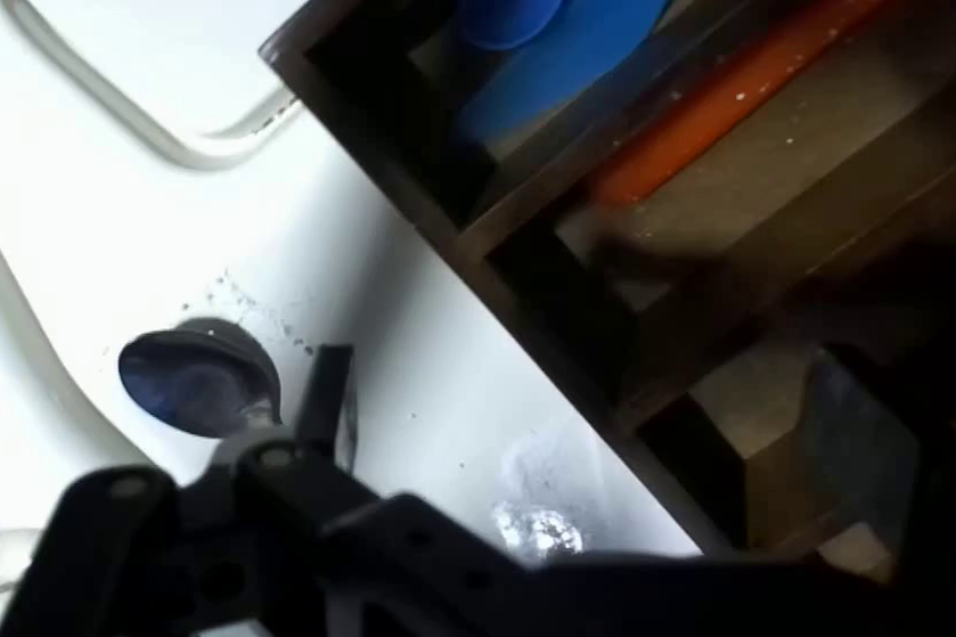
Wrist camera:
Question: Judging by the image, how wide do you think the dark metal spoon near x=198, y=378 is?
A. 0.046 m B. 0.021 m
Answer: A

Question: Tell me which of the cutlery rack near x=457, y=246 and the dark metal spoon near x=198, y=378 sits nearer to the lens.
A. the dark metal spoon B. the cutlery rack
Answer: B

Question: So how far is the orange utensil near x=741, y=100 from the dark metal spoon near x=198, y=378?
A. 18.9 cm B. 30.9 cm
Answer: A

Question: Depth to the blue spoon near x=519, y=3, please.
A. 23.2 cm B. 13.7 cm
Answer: A

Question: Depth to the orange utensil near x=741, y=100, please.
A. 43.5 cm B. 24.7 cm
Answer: B

